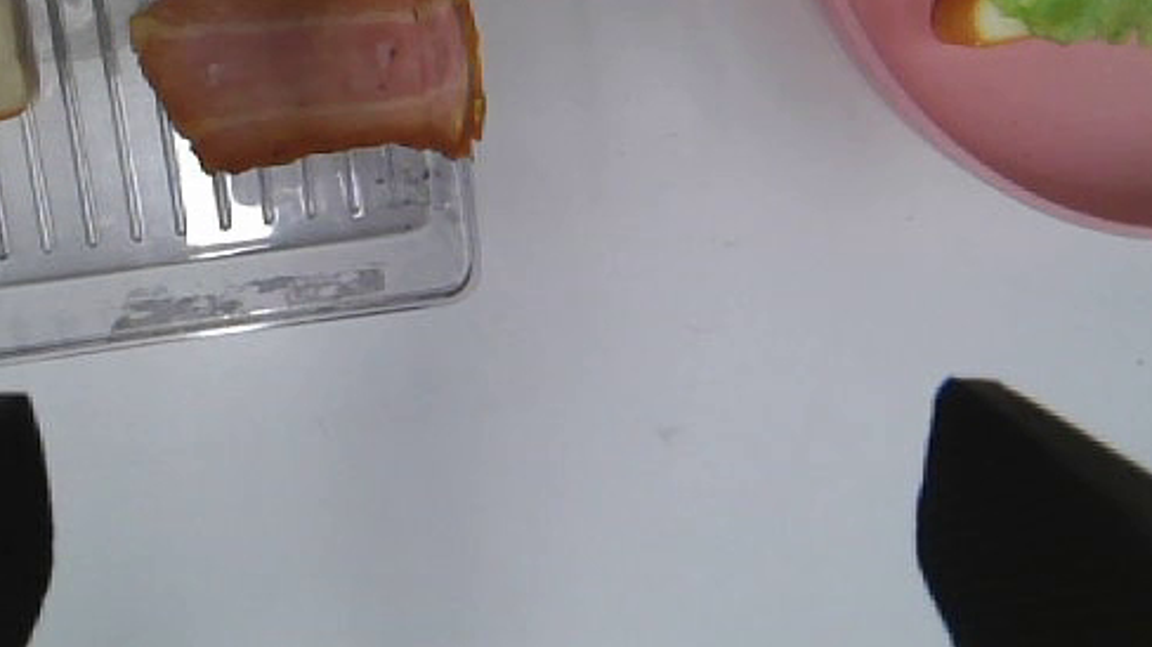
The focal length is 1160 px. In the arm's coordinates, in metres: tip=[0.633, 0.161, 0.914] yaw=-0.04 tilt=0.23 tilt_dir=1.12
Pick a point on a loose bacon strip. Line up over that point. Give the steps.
Loose bacon strip: pixel (312, 69)
Spot straight below the gripper: (404, 173)
Offset right in the image ≈ -0.023 m
Offset up in the image ≈ 0.027 m
Image right, in the arm's axes = (cos(yaw), sin(yaw)) = (cos(-0.04), sin(-0.04)) = (0.999, -0.040)
Image up, in the arm's axes = (-sin(yaw), cos(yaw)) = (0.040, 0.999)
Move = offset right * image right + offset up * image up = -0.023 * (0.999, -0.040) + 0.027 * (0.040, 0.999) = (-0.022, 0.028) m
Goal = tip + move = (0.633, 0.161) + (-0.022, 0.028) = (0.611, 0.189) m
Length of the move = sqrt((-0.022)^2 + 0.028^2) = 0.036 m
Lined up before the move (within 0.02 m)? 0.036 >= 0.02, so no
